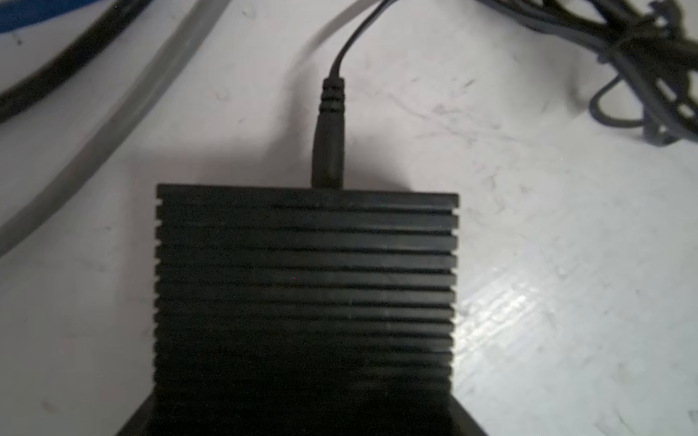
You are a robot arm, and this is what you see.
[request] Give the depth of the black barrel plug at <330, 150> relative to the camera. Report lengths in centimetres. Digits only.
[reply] 8.2
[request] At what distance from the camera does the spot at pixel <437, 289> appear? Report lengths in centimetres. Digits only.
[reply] 7.8
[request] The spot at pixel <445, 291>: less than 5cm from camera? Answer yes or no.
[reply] no
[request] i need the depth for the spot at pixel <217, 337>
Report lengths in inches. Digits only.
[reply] 2.7
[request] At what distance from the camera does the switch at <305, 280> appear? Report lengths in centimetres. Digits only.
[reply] 7.2
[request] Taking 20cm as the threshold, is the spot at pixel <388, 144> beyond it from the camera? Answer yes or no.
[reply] no
